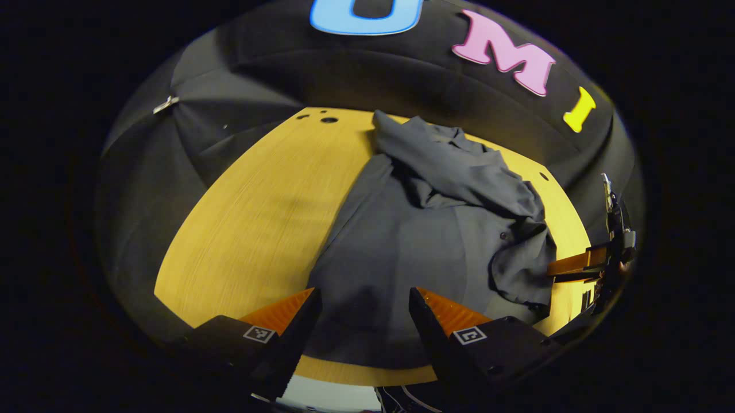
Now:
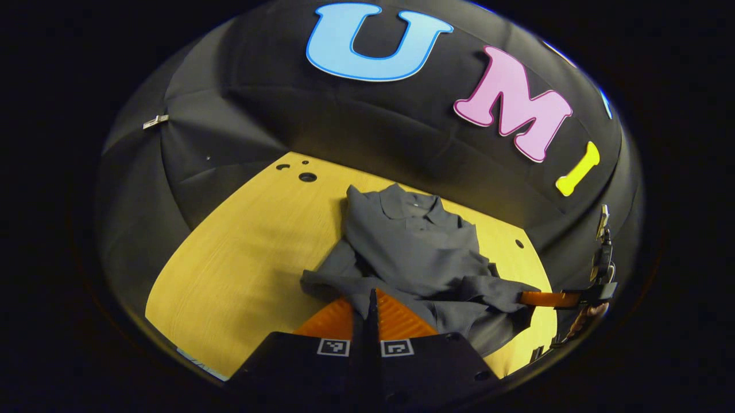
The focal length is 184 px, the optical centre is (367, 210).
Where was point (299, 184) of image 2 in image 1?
[322, 125]
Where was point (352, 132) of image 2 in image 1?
[366, 77]
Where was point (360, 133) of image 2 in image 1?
[374, 77]
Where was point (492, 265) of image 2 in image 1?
[527, 182]
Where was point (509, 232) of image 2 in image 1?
[532, 165]
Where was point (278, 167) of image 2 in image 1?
[298, 118]
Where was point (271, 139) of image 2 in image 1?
[286, 98]
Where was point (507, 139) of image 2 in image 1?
[508, 75]
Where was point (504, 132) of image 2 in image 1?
[503, 69]
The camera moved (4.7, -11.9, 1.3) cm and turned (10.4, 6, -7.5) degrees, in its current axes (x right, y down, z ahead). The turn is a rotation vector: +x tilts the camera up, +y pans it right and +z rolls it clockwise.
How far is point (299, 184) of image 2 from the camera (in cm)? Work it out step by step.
Match in image 1: (322, 125)
Lens distortion: too large to triangulate
Depth ~ 49.8 cm
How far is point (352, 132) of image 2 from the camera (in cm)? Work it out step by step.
Match in image 1: (366, 77)
Lens distortion: too large to triangulate
Depth ~ 48.1 cm
